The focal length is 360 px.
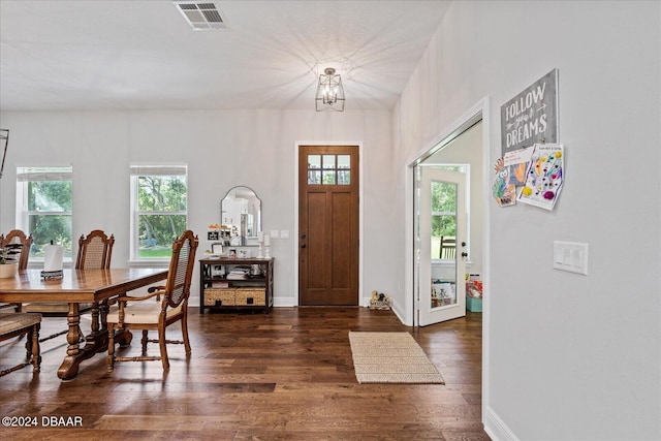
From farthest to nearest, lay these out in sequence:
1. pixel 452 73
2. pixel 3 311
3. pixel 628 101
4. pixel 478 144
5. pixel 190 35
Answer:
pixel 478 144
pixel 3 311
pixel 190 35
pixel 452 73
pixel 628 101

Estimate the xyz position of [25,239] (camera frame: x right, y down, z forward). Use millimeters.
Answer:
(-3177, 194, 3730)

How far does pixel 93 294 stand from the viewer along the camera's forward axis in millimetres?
2576

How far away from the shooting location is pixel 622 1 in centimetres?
112

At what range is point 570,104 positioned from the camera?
1378mm

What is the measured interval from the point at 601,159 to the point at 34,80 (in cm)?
561

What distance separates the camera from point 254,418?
221 cm

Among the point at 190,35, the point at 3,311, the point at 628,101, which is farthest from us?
the point at 3,311

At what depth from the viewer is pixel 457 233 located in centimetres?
463

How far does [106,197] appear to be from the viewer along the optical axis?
5355mm

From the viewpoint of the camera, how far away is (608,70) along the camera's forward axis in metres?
1.18

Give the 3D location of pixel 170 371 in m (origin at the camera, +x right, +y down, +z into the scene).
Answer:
(-1.29, 1.22, 2.90)

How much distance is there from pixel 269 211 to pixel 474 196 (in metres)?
3.09

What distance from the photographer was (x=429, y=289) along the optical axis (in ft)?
14.0

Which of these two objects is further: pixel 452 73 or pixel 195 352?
pixel 195 352

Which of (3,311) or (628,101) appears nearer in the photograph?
(628,101)

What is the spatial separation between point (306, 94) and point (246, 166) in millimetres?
1428

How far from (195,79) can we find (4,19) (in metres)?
1.69

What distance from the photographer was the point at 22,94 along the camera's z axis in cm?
473

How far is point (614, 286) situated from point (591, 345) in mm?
251

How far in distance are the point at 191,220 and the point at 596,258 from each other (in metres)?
5.08

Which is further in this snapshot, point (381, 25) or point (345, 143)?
point (345, 143)

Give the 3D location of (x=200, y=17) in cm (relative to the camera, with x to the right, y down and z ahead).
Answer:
(-108, -170, 299)
